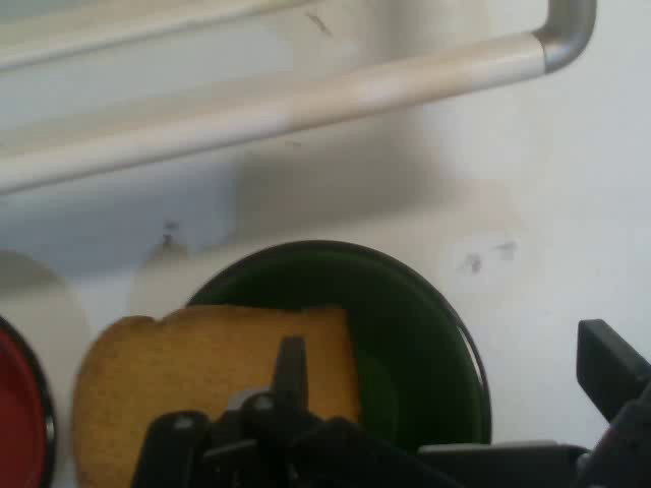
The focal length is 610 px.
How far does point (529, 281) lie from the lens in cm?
35.0

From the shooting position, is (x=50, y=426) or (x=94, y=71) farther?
(x=94, y=71)

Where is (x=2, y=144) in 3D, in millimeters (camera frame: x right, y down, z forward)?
(-205, -63, 395)

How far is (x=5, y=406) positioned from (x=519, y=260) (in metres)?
0.298

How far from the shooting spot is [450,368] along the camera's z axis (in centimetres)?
29.1

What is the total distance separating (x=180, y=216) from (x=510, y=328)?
0.203m

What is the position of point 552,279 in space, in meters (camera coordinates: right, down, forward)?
(0.128, 0.020, 0.349)

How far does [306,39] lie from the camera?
1.326 feet

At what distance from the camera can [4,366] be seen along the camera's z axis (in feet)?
1.092

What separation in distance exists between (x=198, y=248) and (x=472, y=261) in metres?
0.160

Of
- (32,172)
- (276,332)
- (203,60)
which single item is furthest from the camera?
(203,60)

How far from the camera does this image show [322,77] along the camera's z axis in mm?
396

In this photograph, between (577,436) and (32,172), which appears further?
(577,436)

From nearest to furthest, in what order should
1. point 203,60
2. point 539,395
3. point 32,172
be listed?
point 32,172
point 539,395
point 203,60

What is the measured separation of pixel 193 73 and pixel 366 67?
0.112 meters

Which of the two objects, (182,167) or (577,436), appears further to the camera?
(182,167)

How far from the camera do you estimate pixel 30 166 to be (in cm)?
26.2

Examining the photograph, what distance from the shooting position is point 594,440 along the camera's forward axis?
0.323m

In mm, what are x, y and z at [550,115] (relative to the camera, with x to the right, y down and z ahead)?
(137, -78, 378)

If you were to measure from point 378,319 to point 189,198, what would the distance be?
0.463ft

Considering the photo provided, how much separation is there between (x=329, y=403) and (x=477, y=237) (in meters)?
0.133

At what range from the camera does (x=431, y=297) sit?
29.1cm

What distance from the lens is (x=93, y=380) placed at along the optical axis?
0.253 m
